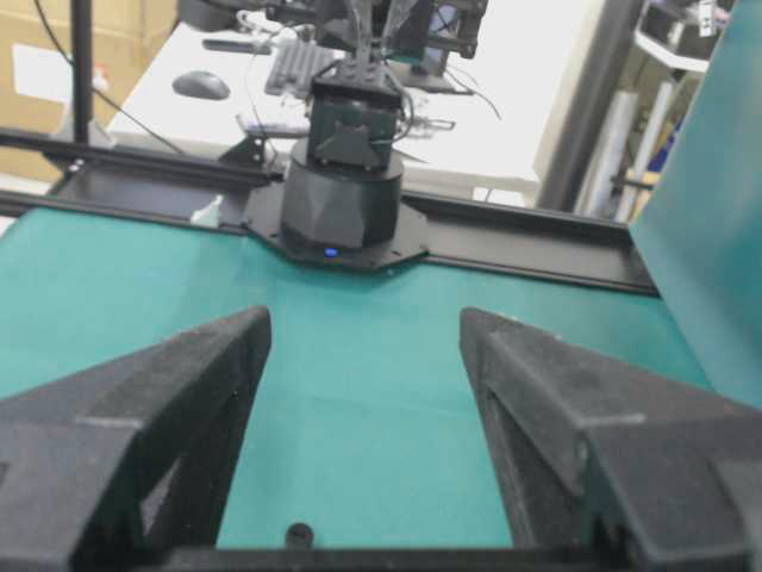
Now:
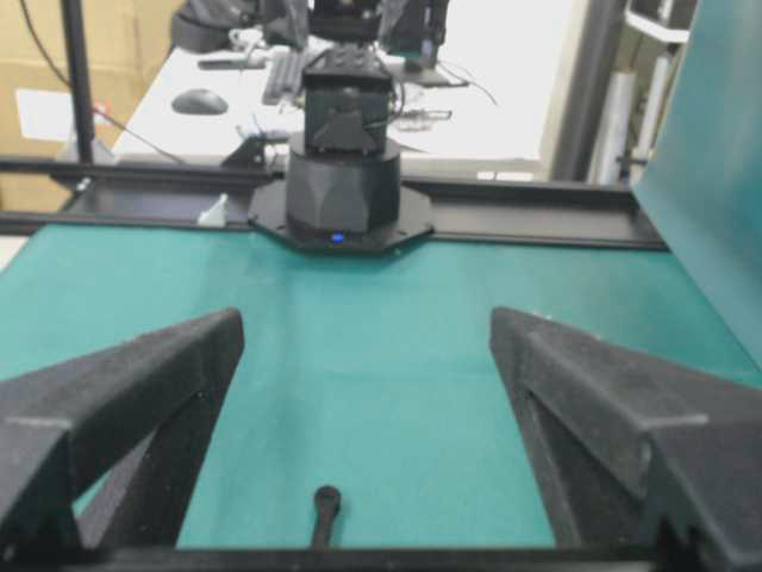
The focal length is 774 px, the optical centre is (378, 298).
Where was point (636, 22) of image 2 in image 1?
[644, 42]
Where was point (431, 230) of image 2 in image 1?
[425, 252]
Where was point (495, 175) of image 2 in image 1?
[490, 194]
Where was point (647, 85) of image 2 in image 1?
[648, 106]
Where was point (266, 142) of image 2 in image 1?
[266, 139]
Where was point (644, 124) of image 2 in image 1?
[642, 144]
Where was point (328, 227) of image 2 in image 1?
[322, 241]
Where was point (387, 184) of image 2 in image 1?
[387, 203]
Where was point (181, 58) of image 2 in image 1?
[186, 34]
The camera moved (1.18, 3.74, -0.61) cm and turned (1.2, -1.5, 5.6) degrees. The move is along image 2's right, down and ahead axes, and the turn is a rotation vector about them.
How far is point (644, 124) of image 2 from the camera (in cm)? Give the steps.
Match in image 1: (642, 144)
Lens distortion: small
With the camera's turn undone = (642, 144) rotated by (-1.2, 1.5, -5.6) degrees = (648, 133)
Disparity in y = 133 − 124 = 9 px, too small to triangulate
Depth ≈ 219.3 cm
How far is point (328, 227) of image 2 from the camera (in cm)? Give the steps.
Match in image 1: (322, 241)
Lens distortion: small
With the camera's turn undone = (322, 241) rotated by (-1.2, 1.5, -5.6) degrees = (338, 262)
Disparity in y = 262 − 227 = 35 px
Pixels from centre = 262 − 298 = -36 px
Depth = (focal length × move down − pixels from centre × move ahead) ÷ disparity = (774 × 3.74 − (-36) × (-0.61)) ÷ 35 = (2894.76 − 21.96) ÷ 35 = 2872.8 ÷ 35 = 82.1 cm
